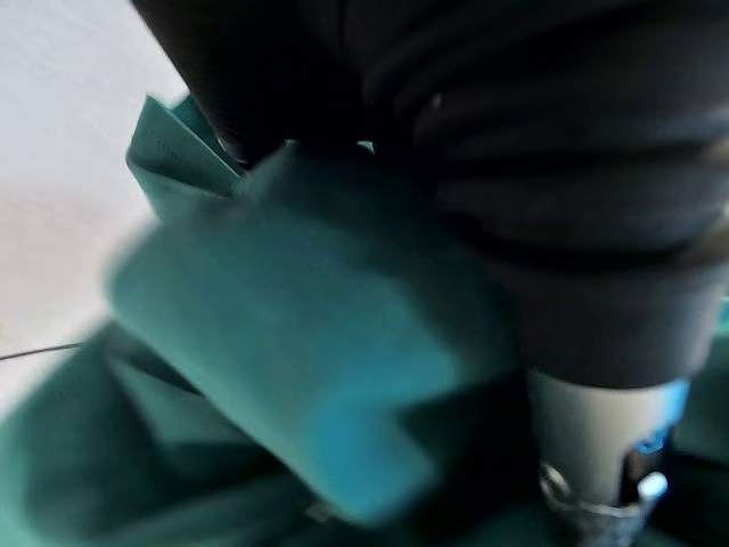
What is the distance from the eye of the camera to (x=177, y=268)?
0.082 meters

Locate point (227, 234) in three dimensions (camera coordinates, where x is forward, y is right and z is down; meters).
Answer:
(0.079, -0.032, -0.013)

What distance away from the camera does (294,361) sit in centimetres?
7.6

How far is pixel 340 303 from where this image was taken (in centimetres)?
7.5

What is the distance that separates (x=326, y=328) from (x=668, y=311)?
0.189 feet

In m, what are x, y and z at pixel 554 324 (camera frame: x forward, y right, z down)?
(0.061, 0.031, 0.005)

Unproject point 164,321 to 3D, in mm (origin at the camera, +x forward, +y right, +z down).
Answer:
(83, -48, 6)

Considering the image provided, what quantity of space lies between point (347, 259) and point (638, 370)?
0.055 m

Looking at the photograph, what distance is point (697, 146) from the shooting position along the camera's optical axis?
44 mm

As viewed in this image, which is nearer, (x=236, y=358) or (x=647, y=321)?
(x=647, y=321)

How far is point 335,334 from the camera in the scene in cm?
7.4

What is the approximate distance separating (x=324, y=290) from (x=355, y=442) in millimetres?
34

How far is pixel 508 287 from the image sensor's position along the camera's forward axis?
0.215ft

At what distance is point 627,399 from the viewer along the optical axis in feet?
0.201

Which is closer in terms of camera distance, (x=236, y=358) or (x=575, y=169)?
(x=575, y=169)

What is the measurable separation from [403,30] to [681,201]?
0.043 meters

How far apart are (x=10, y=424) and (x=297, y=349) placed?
0.270 feet

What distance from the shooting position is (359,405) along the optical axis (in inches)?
3.02

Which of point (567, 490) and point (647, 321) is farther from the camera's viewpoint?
point (567, 490)

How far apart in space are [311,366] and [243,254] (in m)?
0.028

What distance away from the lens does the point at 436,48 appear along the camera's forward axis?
0.158 ft
